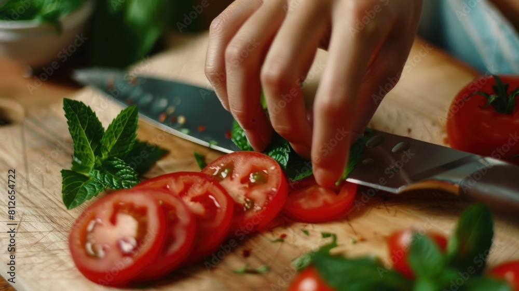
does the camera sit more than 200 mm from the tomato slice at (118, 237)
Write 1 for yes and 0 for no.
1
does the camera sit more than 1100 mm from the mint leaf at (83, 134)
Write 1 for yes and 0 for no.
0
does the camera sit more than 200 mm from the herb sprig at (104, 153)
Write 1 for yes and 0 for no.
1
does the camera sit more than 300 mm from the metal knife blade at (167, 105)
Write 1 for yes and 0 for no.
1
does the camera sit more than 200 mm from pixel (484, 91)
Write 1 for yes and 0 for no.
1
